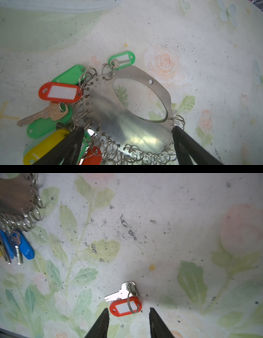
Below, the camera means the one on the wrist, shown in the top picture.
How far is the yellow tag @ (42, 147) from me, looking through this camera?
roughly 10.1 centimetres
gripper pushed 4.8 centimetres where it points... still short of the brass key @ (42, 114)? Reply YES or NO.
NO
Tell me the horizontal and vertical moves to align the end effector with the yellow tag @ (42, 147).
9.3 centimetres left, 2.0 centimetres down
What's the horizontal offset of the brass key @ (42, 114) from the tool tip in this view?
10.2 centimetres left
